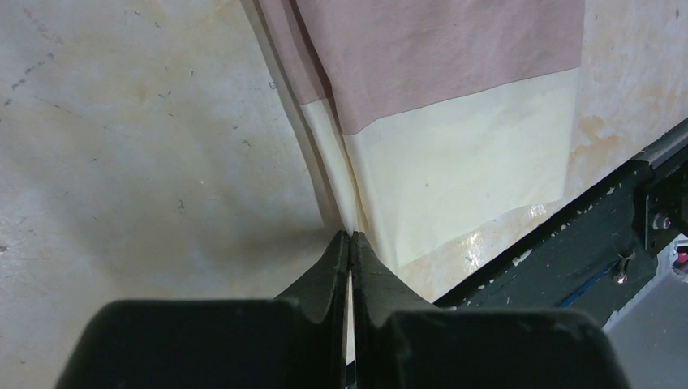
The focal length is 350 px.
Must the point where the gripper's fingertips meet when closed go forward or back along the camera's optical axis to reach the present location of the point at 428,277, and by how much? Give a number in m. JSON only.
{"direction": "forward", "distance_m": 0.035}

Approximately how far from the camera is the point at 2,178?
0.097 m

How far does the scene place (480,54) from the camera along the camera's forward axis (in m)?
0.158

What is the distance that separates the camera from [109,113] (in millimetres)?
104

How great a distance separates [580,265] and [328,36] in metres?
0.240

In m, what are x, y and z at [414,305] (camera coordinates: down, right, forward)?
(0.024, 0.014, 0.076)

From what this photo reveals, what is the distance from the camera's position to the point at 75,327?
0.372 ft

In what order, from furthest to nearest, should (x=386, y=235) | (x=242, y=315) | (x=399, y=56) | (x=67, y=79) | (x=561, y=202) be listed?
(x=561, y=202) → (x=386, y=235) → (x=399, y=56) → (x=67, y=79) → (x=242, y=315)

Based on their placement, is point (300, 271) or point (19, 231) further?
point (300, 271)

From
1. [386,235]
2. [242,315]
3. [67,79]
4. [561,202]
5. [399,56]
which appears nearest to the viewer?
[242,315]

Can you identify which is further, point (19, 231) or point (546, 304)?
point (546, 304)

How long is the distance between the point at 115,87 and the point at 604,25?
9.90 inches

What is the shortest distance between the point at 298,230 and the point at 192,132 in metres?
0.054

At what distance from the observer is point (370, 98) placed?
137mm

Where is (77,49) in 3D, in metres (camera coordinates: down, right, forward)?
(-0.041, -0.077, 0.098)

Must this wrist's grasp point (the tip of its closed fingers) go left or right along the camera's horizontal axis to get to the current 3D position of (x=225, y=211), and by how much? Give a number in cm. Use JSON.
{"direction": "left", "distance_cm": 4.5}

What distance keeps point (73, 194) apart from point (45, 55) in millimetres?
40

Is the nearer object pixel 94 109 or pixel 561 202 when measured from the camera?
pixel 94 109

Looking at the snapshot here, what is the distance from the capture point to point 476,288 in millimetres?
204

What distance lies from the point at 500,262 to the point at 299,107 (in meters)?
0.155

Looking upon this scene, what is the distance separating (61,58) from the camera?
96 millimetres

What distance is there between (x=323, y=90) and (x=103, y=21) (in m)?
0.069

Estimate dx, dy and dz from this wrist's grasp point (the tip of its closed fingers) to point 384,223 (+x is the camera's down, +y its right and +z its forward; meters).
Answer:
(-0.006, 0.016, 0.009)

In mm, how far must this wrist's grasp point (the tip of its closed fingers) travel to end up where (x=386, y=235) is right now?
20

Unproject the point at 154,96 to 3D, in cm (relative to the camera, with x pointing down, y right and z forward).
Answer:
(-3.1, -6.1, 10.9)

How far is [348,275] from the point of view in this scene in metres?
0.106

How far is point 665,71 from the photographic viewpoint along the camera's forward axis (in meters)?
0.249
